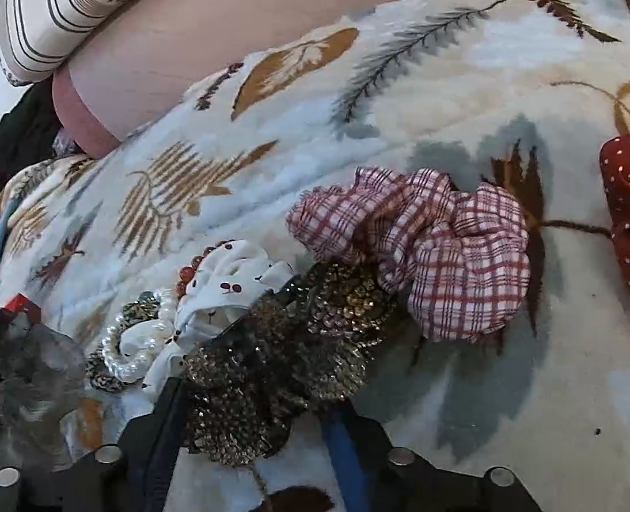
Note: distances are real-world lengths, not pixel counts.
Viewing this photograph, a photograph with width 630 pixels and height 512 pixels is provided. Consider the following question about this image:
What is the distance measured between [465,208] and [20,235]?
2.071 feet

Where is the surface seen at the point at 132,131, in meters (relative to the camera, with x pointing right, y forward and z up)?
(-0.281, 0.489, 0.210)

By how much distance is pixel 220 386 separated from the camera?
0.343ft

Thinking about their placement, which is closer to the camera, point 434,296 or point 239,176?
point 434,296

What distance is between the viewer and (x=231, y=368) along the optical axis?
106mm

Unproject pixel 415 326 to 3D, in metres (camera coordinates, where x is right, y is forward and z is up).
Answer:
(0.039, 0.129, -0.026)

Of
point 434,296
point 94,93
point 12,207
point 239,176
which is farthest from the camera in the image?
point 12,207

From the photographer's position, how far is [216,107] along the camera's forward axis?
0.333 meters

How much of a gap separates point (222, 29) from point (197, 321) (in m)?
0.443

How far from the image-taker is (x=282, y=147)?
0.762ft

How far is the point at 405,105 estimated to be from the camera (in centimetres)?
20.6

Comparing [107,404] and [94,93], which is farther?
[94,93]

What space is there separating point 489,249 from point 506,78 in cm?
15.2

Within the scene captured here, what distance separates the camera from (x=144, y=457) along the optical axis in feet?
0.217

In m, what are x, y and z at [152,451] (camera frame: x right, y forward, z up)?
(-0.038, 0.069, -0.047)

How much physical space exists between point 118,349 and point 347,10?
476 millimetres

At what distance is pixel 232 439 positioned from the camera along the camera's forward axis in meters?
0.103

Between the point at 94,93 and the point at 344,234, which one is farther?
the point at 94,93

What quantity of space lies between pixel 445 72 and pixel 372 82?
55 mm

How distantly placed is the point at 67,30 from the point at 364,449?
1.918 ft

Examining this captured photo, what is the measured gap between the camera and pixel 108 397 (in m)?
0.169

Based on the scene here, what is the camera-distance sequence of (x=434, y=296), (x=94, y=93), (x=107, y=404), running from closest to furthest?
(x=434, y=296), (x=107, y=404), (x=94, y=93)

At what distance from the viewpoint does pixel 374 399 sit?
118 millimetres
